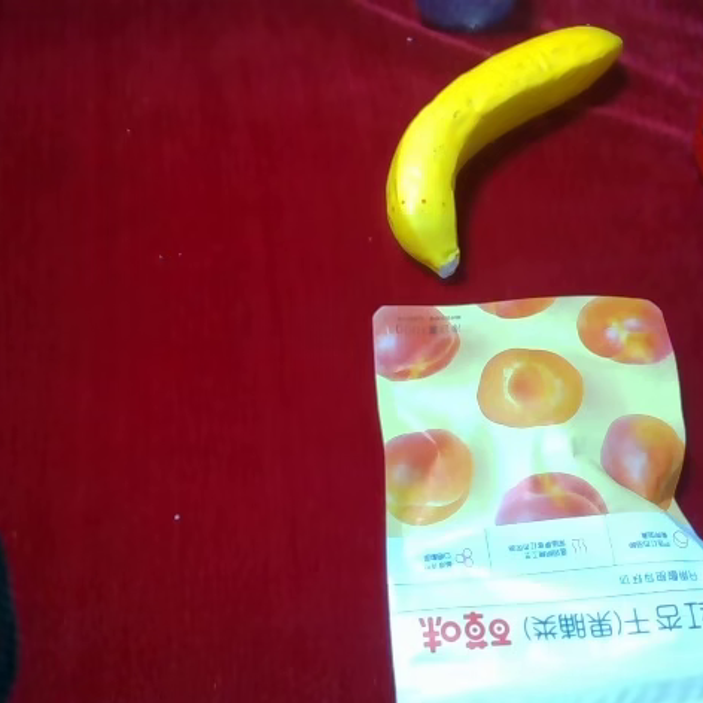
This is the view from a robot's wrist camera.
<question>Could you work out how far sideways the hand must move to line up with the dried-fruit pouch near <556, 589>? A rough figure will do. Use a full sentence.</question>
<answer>In the left-right direction, the dried-fruit pouch near <556, 589> is displaced from the claw by 7 cm to the right.</answer>
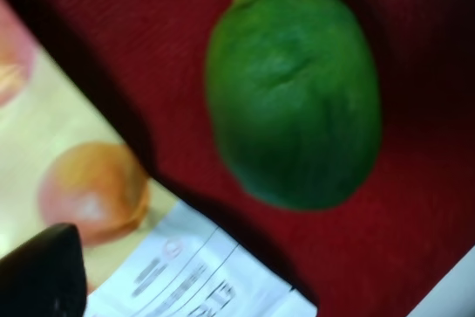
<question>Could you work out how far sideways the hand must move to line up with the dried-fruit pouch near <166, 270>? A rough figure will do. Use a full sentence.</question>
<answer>In the left-right direction, the dried-fruit pouch near <166, 270> is displaced from the claw by 5 cm to the left.</answer>
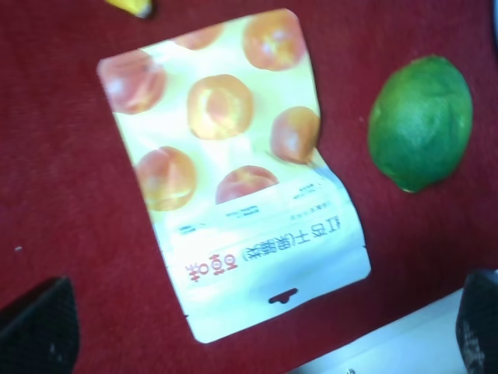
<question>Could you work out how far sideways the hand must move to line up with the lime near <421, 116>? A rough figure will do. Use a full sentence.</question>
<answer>In the left-right direction, the lime near <421, 116> is displaced from the claw by 10 cm to the right.</answer>
